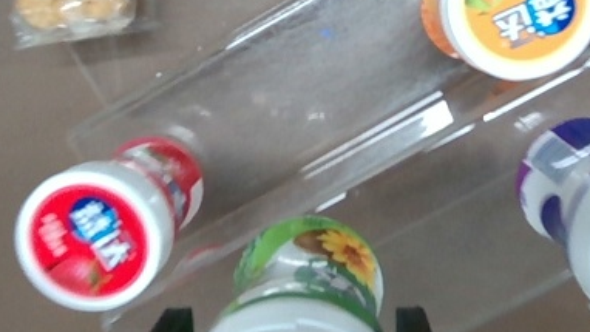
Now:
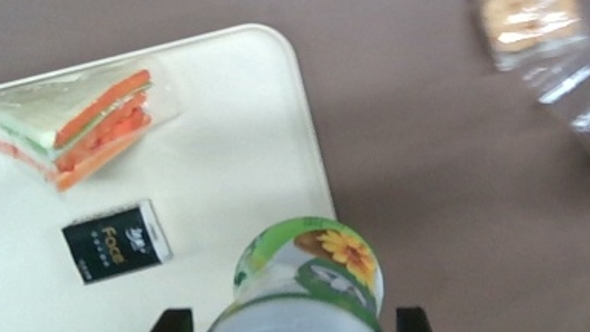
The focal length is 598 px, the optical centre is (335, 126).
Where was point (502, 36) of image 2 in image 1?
[28, 7]
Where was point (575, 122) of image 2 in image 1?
hidden
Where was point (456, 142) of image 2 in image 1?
[29, 144]
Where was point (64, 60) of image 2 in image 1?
out of view
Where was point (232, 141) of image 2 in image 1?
out of view
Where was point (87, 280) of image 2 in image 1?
out of view
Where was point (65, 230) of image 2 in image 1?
out of view
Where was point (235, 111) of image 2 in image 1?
out of view
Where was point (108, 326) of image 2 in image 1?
out of view
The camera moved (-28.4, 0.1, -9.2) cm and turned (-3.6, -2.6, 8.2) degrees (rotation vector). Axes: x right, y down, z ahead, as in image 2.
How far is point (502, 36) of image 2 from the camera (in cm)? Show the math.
In image 1: (28, 7)
Lens distortion: small
With the camera's turn undone = (28, 7) rotated by (3.6, 2.6, -8.2) degrees = (42, 14)
Parallax in x = 42 - 502 = -460 px
Pixels from centre = 42 - 335 = -293 px
Depth = (focal length · move right - pixels from centre · move ahead) / parallax = (598 · (-28.4) - (-293) · (-9.2)) / (-460) = (-16983.2 - 2695.6) / (-460) = -19678.8 / (-460) = 42.8 cm
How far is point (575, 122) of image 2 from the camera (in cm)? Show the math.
In image 1: hidden, so can't triangulate
Depth ≈ 48.6 cm
